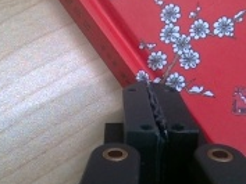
camera-to-pixel (182, 137) distance (cm): 7.3
pixel (50, 93)/pixel (167, 126) closer to camera: pixel (167, 126)
depth order pixel (124, 44) vs pixel (210, 181) - farther: pixel (124, 44)
viewer distance to pixel (78, 144) (cm): 10.1
sensor-to-pixel (68, 162) distance (cm): 9.7
